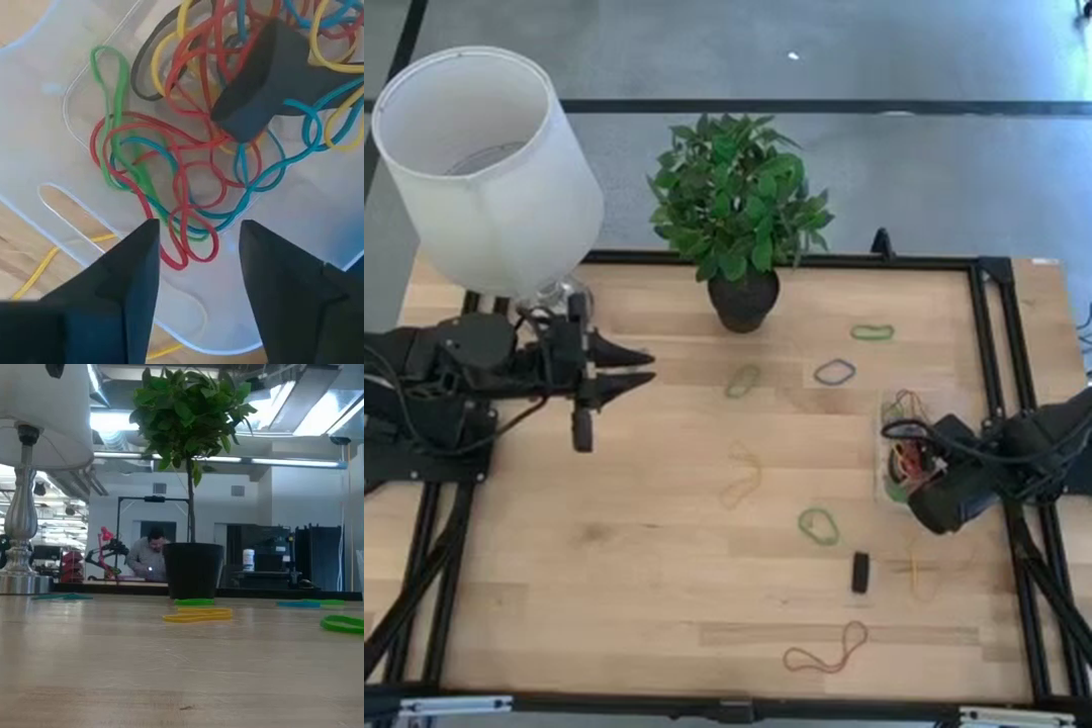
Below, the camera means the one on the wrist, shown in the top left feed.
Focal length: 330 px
Which object, point 52,276 or point 55,48, has more distance to the camera?
Point 52,276.
Give me the depth of point 231,39. Report lengths in cm.
14.5 cm.
For this image, determine the depth of point 361,266. Report lengths in cm.
18.9 cm.
Could you check if point 29,107 is closer to the camera than 40 cm?
Yes.
How far from the camera would you say point 185,342 is? Report lengths in cm.
21.2 cm.
